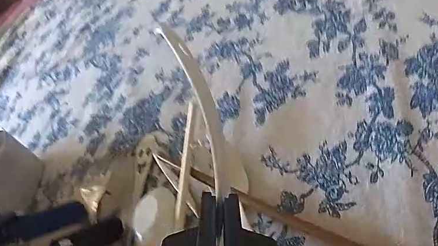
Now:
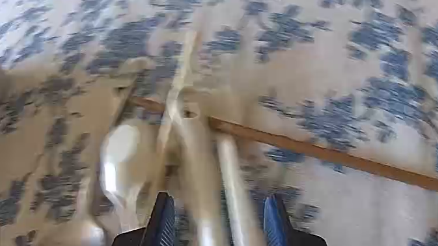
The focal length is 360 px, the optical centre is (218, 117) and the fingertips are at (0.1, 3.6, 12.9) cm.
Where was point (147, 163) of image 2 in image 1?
[169, 228]
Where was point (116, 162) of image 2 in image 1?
[144, 230]
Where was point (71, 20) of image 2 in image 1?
[89, 102]
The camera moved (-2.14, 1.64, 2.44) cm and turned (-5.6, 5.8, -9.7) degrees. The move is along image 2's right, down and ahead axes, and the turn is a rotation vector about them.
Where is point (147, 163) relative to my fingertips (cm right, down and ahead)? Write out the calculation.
Match in image 1: (169, 228)
Lens distortion: small
Without the rotation = (169, 228) rotated by (5.6, -5.8, 9.7) degrees = (118, 180)
Parallax in x = 118 - 147 = -29 px
Pixels from centre = 118 - 218 = -100 px
Depth = (focal length * move right - pixels from centre * move ahead) / parallax = (360 * (-2.14) - (-100) * 2.44) / (-29) = (-770.4 - (-244)) / (-29) = -526.4 / (-29) = 18.2 cm
Right of the camera = (x - centre x) * depth / focal length = (147 - 218) * 18.2 / 360 = -3.6 cm
Down from the camera = (y - centre y) * depth / focal length = (163 - 117) * 18.2 / 360 = 2.3 cm
Offset = (right, down, depth) - fingertips = (-3.6, 2.3, 18.2) - (0.1, 3.6, 12.9) = (-3.7, -1.3, 5.3) cm
Would closing now pinch that exact spot? no
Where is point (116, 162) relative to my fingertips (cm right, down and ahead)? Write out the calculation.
Match in image 1: (144, 230)
Lens distortion: too large to triangulate
Depth by eye: about 17.0 cm
Right of the camera: about -5.0 cm
Down from the camera: about 2.2 cm
Offset = (right, down, depth) - fingertips = (-5.0, 2.2, 17.0) - (0.1, 3.6, 12.9) = (-5.1, -1.4, 4.1) cm
Would closing now pinch that exact spot? no
